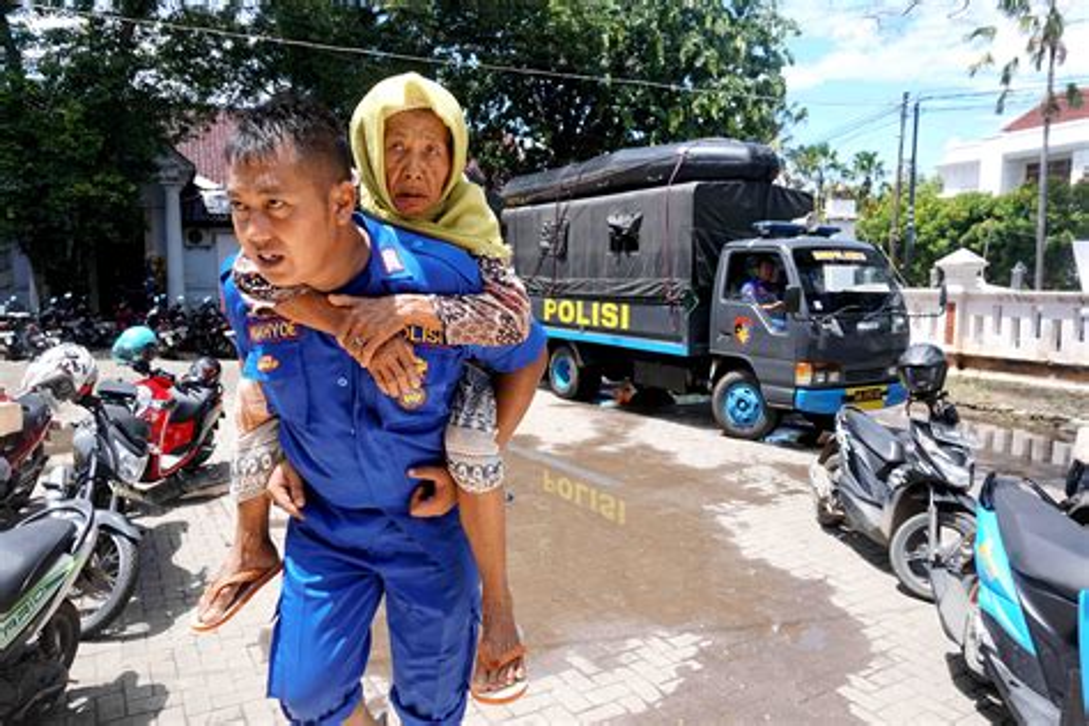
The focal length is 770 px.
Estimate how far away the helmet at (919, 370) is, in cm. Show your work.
Edge pixels: (922, 342), (922, 398)
True span ≈ 30.1 cm
Span in the image = 398 - 342 = 56 px
Distance = focal length × true span / span in the image = 770 × 30.1 / 56 = 413.9 cm
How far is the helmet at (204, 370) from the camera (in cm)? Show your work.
Edge pixels: (183, 376), (220, 376)
True span ≈ 26.8 cm
Span in the image = 220 - 183 = 37 px
Distance = focal length × true span / span in the image = 770 × 26.8 / 37 = 557.7 cm
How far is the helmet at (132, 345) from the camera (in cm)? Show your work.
Edge pixels: (112, 345), (158, 345)
True span ≈ 28.1 cm
Span in the image = 158 - 112 = 46 px
Distance = focal length × true span / span in the image = 770 × 28.1 / 46 = 470.4 cm
